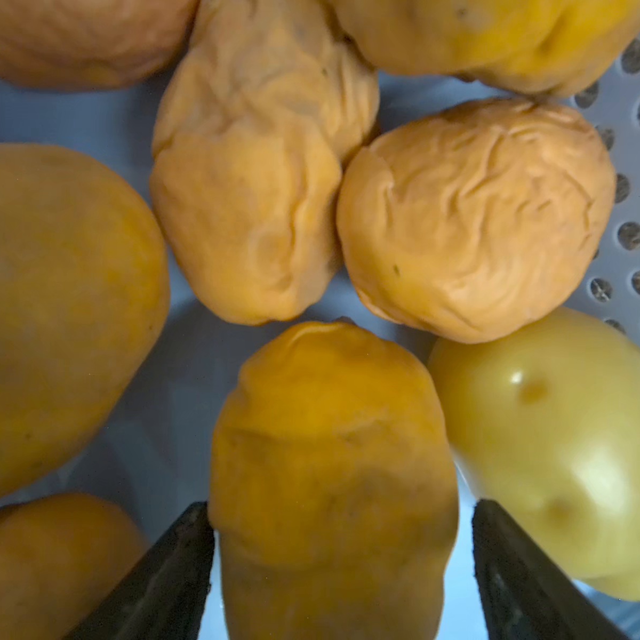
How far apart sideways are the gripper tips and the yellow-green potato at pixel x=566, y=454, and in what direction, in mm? Right 57 mm
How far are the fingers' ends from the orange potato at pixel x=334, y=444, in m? 0.034 m
